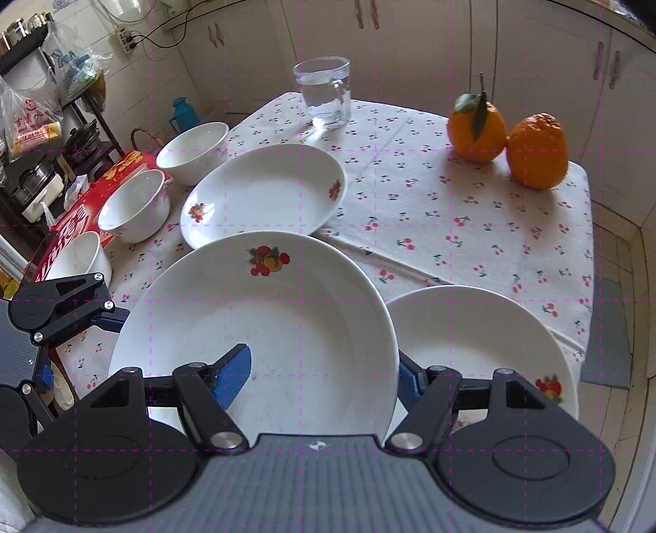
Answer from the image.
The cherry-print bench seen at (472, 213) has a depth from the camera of 28.3 centimetres.
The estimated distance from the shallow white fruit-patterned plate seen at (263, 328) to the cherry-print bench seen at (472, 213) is 24.3 centimetres.
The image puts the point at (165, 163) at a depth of 37.0 centimetres.
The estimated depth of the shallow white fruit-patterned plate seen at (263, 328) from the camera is 16.9 centimetres.
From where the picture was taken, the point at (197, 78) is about 146.1 centimetres away.
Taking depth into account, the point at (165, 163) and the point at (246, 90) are 135.4 centimetres apart.
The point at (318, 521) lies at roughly 3.6 centimetres from the camera.
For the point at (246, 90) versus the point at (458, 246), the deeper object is the point at (246, 90).
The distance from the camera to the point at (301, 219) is 31.6 centimetres.
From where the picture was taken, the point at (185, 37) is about 119.4 centimetres away.
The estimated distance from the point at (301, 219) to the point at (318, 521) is 29.8 centimetres.
